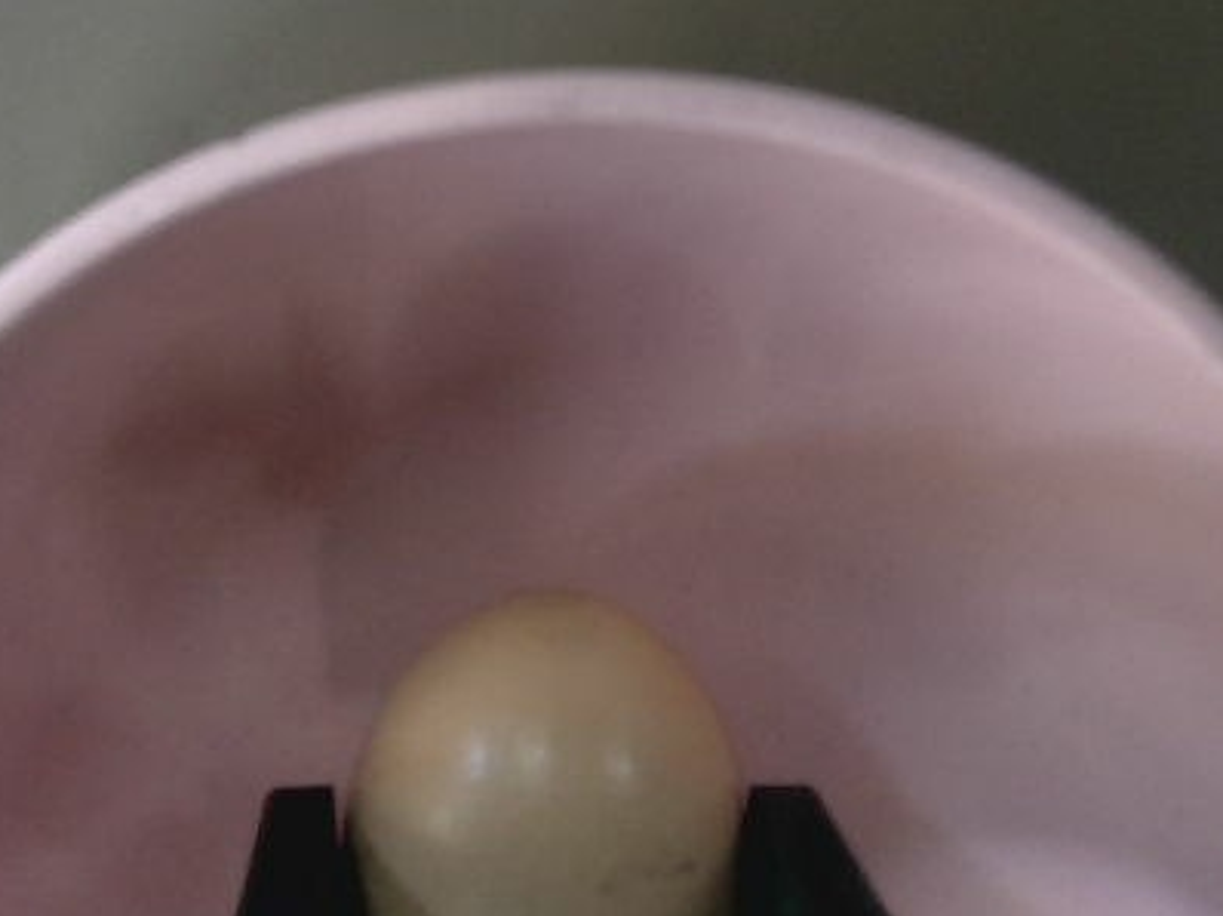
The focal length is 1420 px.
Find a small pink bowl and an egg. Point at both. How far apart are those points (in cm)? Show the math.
Small pink bowl: pixel (751, 364), depth ~ 14.6 cm
Egg: pixel (548, 785), depth ~ 13.4 cm
Gap in the image plane ~ 4.5 cm
Depth gap = 14.6 - 13.4 = 1.2 cm
Straight-line distance = sqrt(gap in the image plane**2 + depth gap**2) = sqrt(4.5**2 + 1.2**2) = 4.7 cm
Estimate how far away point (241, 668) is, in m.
0.160
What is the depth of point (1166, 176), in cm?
15.2
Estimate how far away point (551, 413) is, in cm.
15.2
